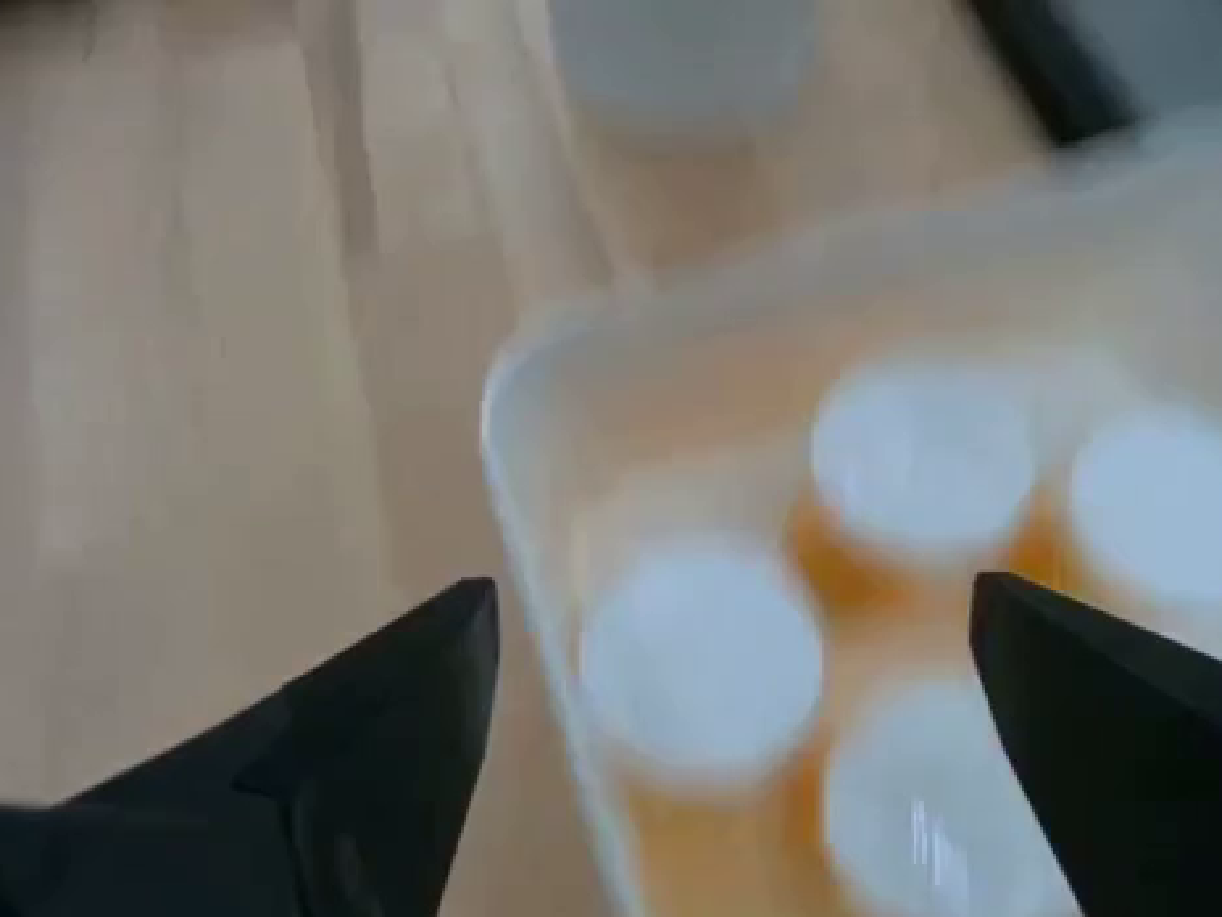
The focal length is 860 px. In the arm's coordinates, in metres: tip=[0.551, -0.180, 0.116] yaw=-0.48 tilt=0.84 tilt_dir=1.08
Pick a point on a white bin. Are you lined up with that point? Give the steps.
White bin: pixel (520, 451)
Going straight down, the gripper lands at: (726, 702)
Gap right in the image ≈ -0.052 m
Gap up in the image ≈ 0.085 m
Image right, in the arm's axes = (cos(yaw), sin(yaw)) = (cos(-0.48), sin(-0.48)) = (0.887, -0.462)
Image up, in the arm's axes = (-sin(yaw), cos(yaw)) = (0.462, 0.887)
Move = gap right × image right + gap up × image up = -0.052 × (0.887, -0.462) + 0.085 × (0.462, 0.887) = (-0.007, 0.099) m
Target = tip + move = (0.551, -0.180) + (-0.007, 0.099) = (0.544, -0.081) m
Length of the move = √((-0.007)² + 0.099²) = 0.099 m
Lined up (within 0.02 m)? 0.099 ≥ 0.02, so no
